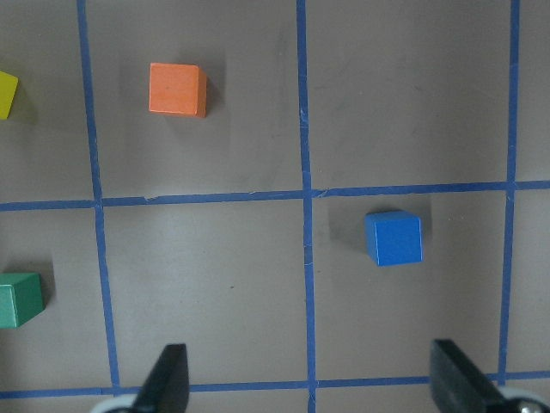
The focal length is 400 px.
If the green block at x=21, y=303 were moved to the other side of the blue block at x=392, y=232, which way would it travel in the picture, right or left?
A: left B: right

B

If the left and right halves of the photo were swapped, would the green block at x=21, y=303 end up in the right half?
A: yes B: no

A

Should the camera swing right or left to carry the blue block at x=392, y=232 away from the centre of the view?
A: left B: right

A

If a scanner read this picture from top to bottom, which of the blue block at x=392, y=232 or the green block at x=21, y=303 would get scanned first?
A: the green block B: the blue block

B

